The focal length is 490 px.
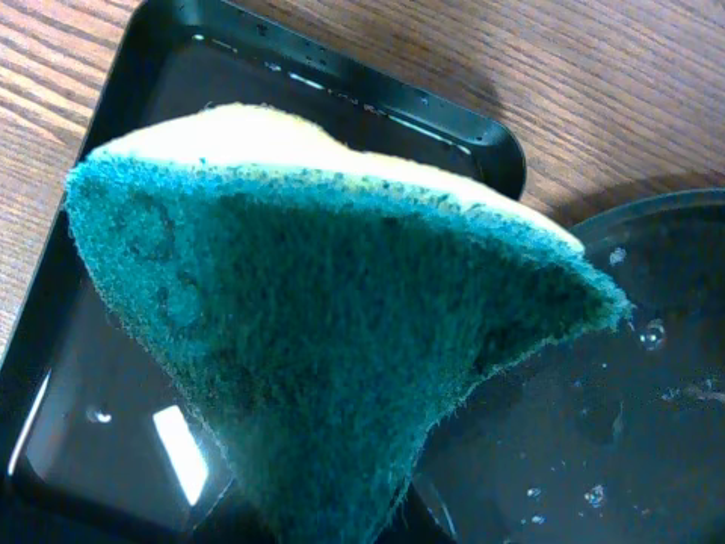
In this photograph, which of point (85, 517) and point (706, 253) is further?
point (706, 253)

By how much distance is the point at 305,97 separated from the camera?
24.7 centimetres

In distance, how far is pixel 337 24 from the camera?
0.823 feet

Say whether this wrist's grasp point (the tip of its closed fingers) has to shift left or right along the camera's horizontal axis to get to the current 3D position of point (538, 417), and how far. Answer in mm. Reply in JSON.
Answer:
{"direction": "right", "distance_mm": 105}

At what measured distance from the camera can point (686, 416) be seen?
0.293 meters

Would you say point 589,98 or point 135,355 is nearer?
point 135,355

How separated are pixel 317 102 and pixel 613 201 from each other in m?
0.171

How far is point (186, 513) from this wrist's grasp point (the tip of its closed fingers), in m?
0.204

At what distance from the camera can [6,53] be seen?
226mm

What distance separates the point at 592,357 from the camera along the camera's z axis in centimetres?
28.0

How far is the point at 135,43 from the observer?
0.206 meters

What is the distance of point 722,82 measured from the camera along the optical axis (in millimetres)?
286

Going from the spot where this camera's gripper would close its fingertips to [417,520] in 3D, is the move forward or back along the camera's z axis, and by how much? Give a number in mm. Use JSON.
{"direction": "back", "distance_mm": 35}

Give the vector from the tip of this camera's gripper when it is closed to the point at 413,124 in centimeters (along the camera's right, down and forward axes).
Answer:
(3.4, -10.9, 15.9)

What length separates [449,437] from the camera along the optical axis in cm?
26.9

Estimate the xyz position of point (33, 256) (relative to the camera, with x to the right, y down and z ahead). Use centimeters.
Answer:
(-16.8, -0.8, 23.6)

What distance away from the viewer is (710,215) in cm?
27.9

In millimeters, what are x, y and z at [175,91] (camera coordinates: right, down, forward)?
(-93, -90, 237)

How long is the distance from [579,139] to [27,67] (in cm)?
28.9

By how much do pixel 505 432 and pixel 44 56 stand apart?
1.014ft

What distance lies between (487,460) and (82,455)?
0.216m

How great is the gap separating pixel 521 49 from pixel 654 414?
0.709 ft

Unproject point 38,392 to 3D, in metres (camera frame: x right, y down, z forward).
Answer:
(-0.164, 0.061, 0.234)

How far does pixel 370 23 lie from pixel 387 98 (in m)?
0.048

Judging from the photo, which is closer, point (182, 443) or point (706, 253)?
point (182, 443)
